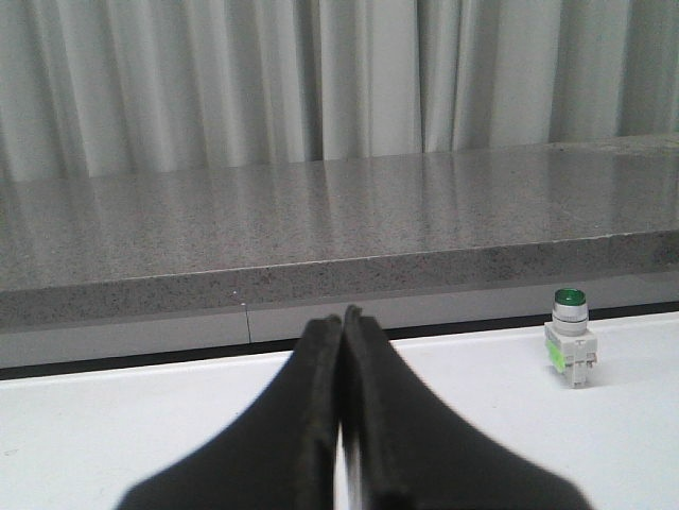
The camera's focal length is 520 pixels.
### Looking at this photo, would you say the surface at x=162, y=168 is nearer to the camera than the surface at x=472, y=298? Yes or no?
no

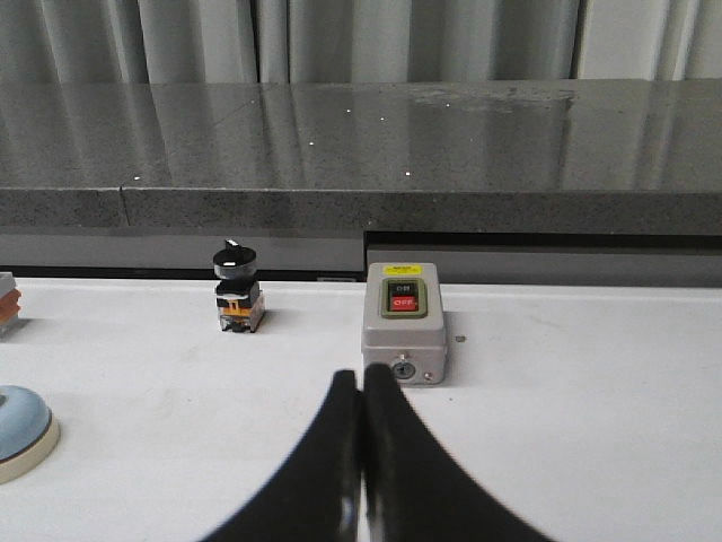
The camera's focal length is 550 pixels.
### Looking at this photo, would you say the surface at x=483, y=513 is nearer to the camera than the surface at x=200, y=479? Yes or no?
yes

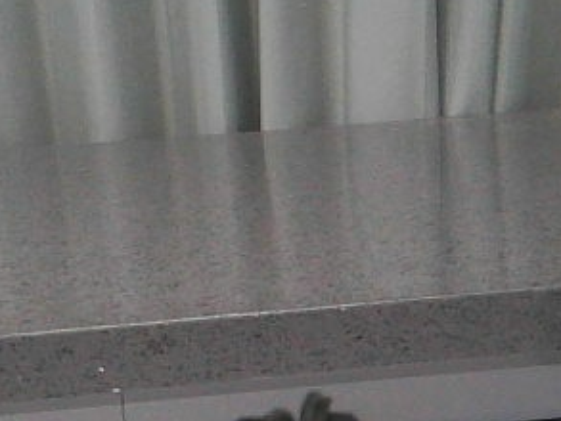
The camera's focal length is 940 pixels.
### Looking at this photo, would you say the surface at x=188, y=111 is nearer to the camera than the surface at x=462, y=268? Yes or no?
no

